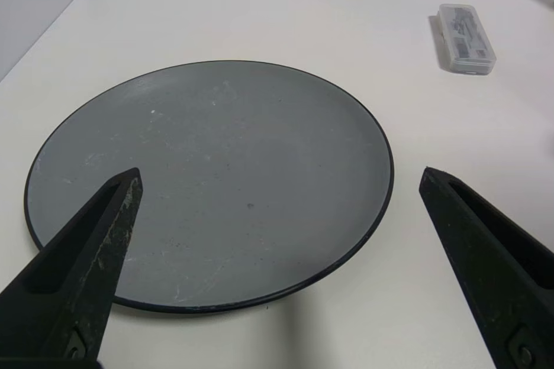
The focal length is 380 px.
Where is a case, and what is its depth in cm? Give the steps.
Pixel: (465, 39)
Edges: (444, 44), (485, 34)
Apparent span = sqrt((485 - 444)^2 + (44 - 34)^2) = 42 px
Physical span ≈ 4.1 cm
Depth = focal length * physical span / apparent span = 380 * 4.1 / 42 = 37.1 cm
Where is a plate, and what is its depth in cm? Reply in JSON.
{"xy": [67, 133], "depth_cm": 26.4}
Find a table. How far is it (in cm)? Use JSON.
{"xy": [285, 9], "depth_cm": 45.5}
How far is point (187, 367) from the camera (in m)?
0.17
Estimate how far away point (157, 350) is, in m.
0.18
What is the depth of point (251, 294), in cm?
18.6
